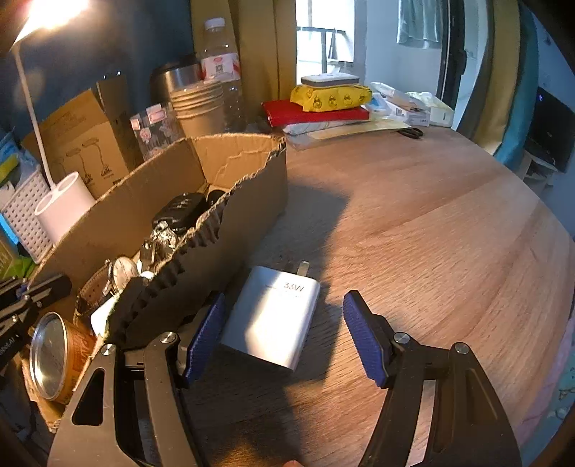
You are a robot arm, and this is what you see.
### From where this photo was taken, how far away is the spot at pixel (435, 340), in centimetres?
11.8

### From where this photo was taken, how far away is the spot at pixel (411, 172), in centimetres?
25.4

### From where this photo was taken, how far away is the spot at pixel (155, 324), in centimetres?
9.0

